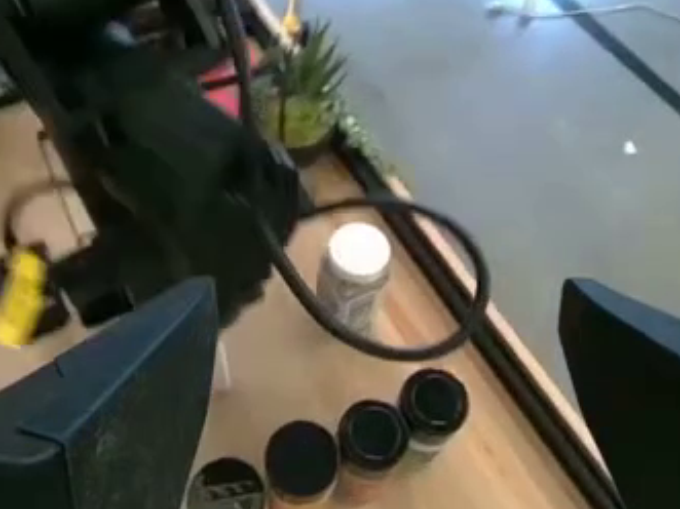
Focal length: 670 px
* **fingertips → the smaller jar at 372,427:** 12.9 in
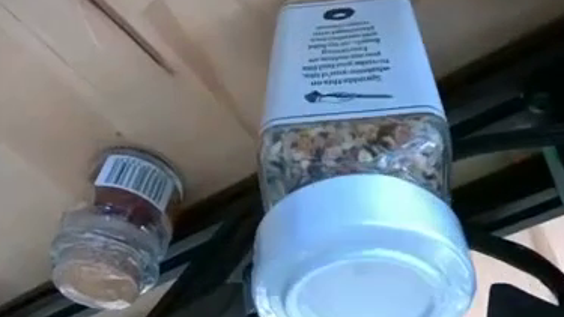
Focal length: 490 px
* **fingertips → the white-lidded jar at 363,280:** 0.6 in
